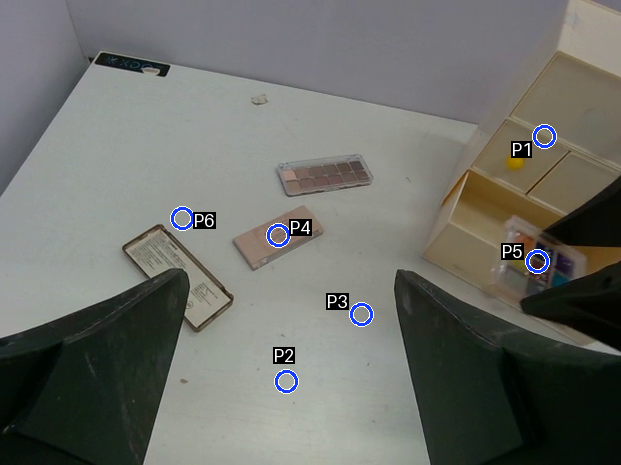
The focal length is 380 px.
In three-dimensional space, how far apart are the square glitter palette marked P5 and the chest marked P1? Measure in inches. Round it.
Around 7 inches.
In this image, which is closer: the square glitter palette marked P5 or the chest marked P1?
the square glitter palette
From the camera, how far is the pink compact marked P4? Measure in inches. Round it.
Depth: 18 inches.
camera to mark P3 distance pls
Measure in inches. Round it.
I'd say 17 inches.
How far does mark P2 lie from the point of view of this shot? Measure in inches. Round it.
15 inches or so.
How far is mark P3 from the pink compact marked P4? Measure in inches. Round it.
About 5 inches, straight-line.
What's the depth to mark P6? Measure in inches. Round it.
It's about 18 inches away.
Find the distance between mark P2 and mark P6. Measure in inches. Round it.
9 inches or so.
